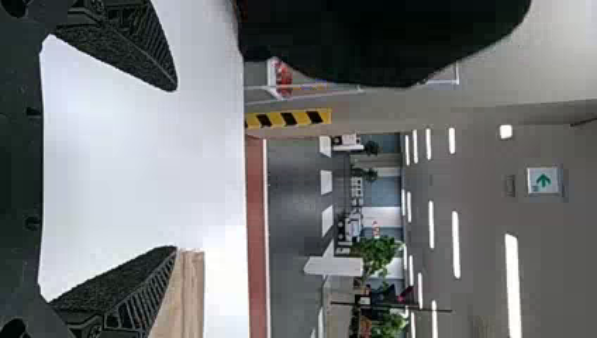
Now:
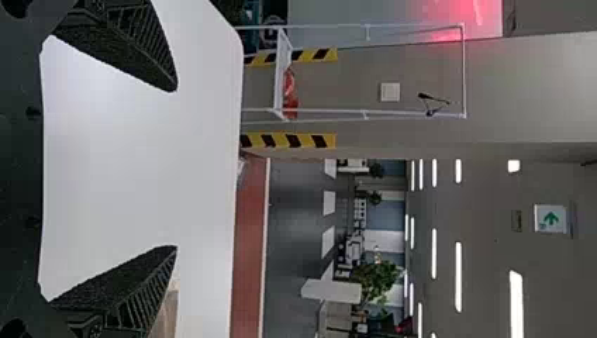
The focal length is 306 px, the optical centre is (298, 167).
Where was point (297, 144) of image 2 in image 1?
[293, 122]
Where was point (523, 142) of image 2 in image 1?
[518, 104]
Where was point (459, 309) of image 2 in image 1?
[458, 275]
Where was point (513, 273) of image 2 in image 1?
[508, 236]
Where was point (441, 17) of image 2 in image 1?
out of view
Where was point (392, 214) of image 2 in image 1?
[388, 190]
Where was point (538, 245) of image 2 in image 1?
[532, 209]
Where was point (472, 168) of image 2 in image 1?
[466, 137]
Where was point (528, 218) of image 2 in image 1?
[521, 183]
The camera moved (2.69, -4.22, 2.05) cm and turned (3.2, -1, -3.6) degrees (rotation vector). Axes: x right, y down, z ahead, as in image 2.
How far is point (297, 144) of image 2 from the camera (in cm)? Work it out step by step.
Same point in image 1: (293, 122)
Lens distortion: small
Corrected for the turn = (293, 122) rotated by (-3.2, 1, 3.6) degrees = (301, 139)
Disparity in y = 139 − 144 = -5 px, too small to triangulate
Depth ≈ 219.5 cm
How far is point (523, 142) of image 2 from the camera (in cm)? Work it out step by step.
Same point in image 1: (518, 104)
Lens distortion: small
Corrected for the turn = (518, 104) rotated by (-3.2, 1, 3.6) degrees = (527, 135)
Disparity in y = 135 − 142 = -7 px, too small to triangulate
Depth ≈ 184.1 cm
